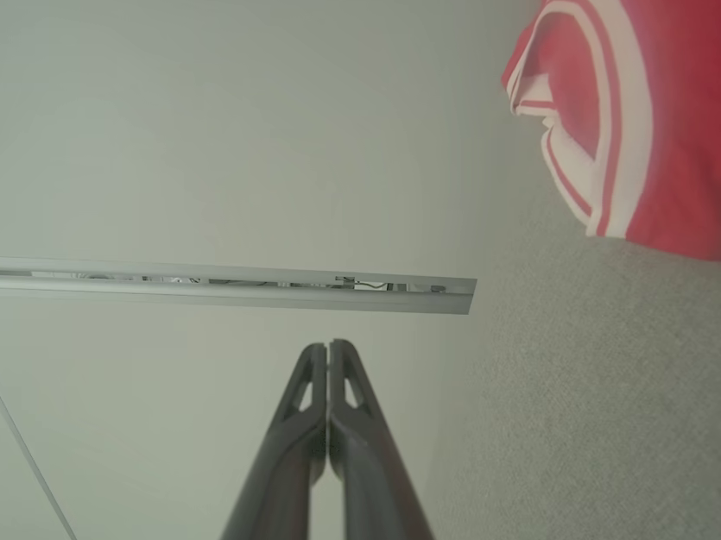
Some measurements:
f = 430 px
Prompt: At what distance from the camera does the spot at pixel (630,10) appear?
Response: 156 mm

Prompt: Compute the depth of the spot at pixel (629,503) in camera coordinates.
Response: 190 mm

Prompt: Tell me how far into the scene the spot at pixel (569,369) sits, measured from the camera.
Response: 243 mm

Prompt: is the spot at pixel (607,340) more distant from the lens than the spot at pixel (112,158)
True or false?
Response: false

